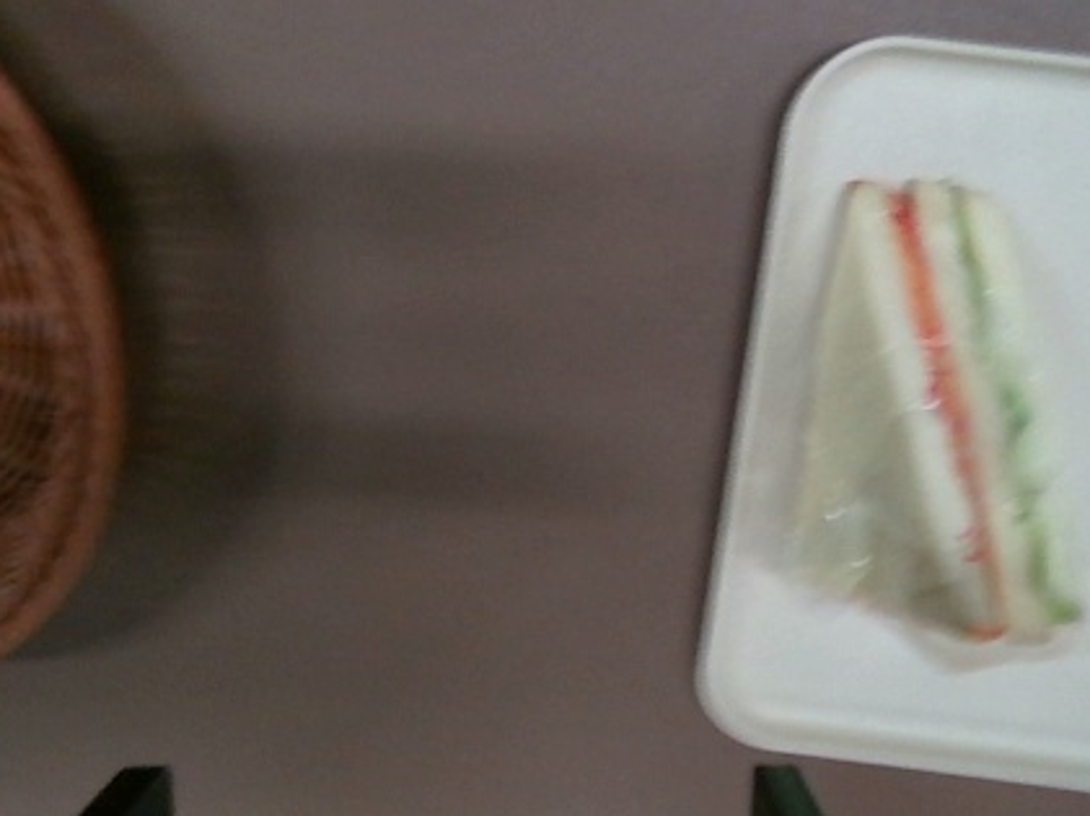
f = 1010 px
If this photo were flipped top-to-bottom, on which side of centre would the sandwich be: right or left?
right
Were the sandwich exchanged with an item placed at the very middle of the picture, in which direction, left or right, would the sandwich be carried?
left
